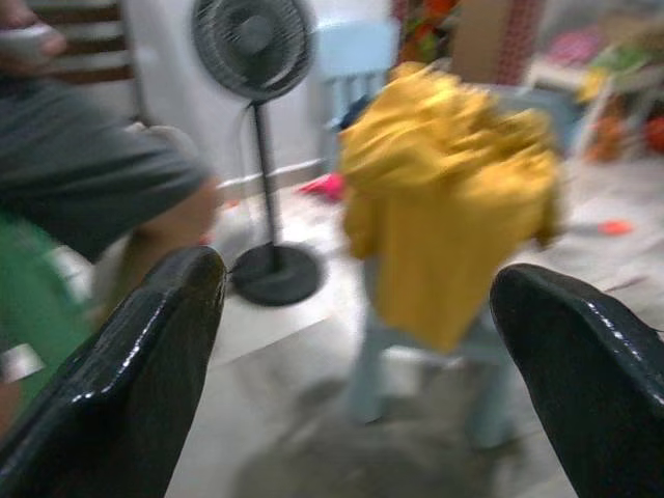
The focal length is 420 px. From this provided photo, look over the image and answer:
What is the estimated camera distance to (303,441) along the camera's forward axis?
0.911 metres

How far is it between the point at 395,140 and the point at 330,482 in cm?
67.9

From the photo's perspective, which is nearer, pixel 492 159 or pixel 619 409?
pixel 619 409

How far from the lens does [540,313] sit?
0.083m

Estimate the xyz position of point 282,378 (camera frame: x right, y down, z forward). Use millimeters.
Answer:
(-123, 322, 1051)

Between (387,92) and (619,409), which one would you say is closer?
(619,409)

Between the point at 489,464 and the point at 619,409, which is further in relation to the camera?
the point at 489,464

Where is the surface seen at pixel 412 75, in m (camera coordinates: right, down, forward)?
(0.118, -0.255, 0.615)

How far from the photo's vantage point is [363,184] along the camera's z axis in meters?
0.581

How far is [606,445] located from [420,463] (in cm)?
91.6

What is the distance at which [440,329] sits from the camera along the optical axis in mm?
650

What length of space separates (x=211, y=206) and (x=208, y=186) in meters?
0.041

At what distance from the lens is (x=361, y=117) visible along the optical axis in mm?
609

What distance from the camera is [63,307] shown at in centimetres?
75.8

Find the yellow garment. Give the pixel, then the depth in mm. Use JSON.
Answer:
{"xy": [447, 208], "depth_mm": 546}

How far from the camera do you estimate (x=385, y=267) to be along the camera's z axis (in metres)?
0.602

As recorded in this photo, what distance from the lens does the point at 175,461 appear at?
76mm

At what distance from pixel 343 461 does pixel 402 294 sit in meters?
0.460
